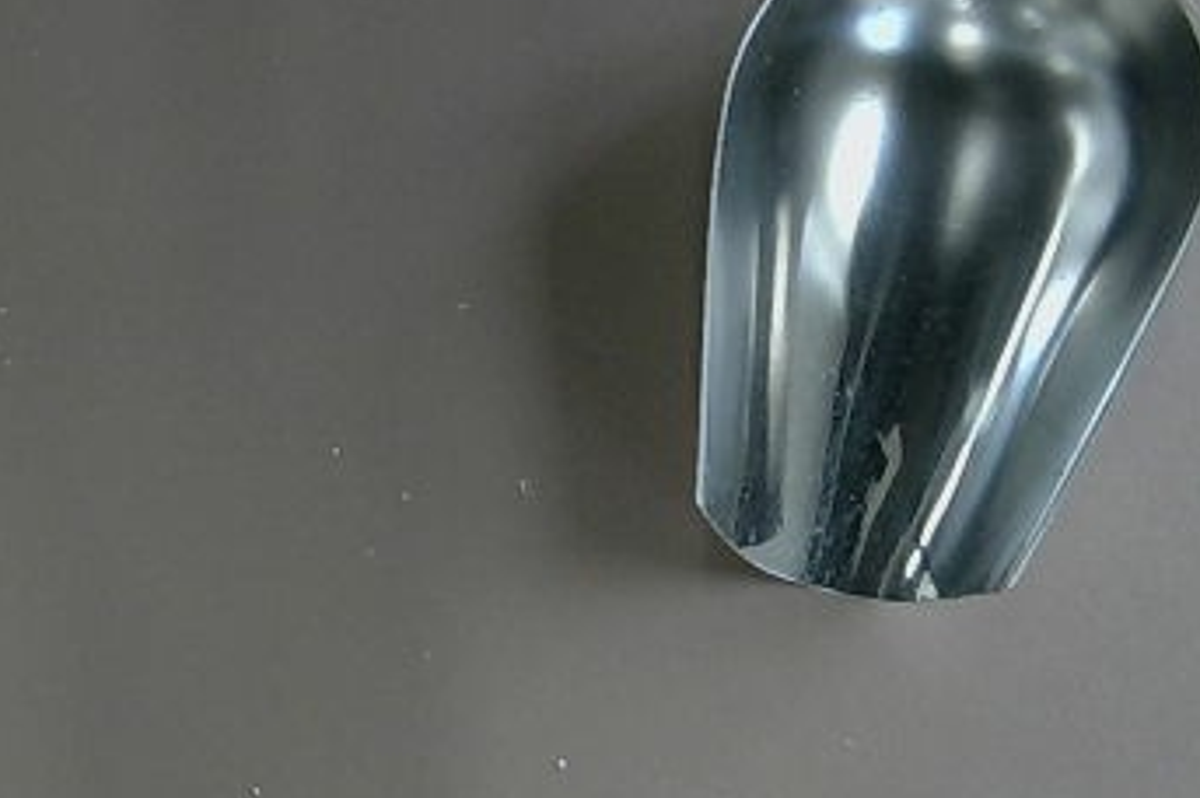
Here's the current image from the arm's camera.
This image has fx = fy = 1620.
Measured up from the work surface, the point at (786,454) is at 0.017 meters.
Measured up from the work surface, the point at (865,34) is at 0.028 meters.
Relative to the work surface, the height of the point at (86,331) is 0.000 meters.
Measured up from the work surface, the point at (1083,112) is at 0.027 meters.
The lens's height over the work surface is 0.365 meters.
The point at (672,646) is 0.000 meters above the work surface.
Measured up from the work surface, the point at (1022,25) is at 0.028 meters.
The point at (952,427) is 0.022 meters above the work surface.
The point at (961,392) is 0.023 meters above the work surface.
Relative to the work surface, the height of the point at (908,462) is 0.019 meters.
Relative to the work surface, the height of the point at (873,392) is 0.020 meters.
